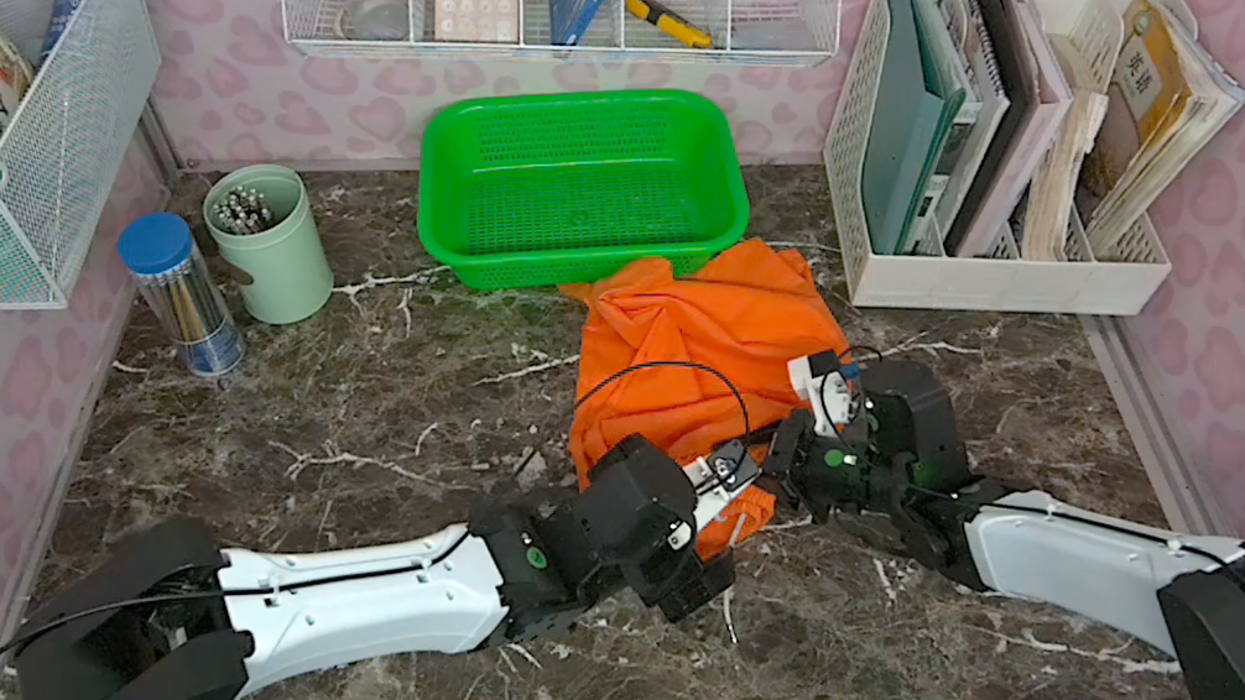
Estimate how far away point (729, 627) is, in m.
0.850
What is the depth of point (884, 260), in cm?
102.3
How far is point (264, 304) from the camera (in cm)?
108.2
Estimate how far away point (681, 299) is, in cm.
101.3
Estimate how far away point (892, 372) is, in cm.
74.0
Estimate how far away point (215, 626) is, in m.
0.457
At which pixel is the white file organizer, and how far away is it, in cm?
(948, 173), 100.9 cm
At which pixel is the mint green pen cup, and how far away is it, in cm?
(260, 217), 95.0 cm
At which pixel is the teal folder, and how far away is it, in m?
(913, 115), 0.888 m
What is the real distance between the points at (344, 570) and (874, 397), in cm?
42.4
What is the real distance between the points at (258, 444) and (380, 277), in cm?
24.2
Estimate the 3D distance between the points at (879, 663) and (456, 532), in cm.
47.5
